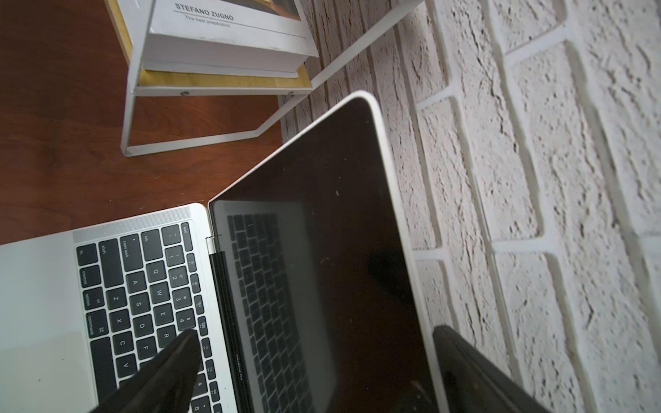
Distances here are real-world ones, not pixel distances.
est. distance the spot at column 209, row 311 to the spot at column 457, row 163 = 12.1 inches.
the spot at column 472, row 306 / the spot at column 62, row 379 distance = 15.7 inches.
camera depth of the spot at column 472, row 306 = 10.9 inches.
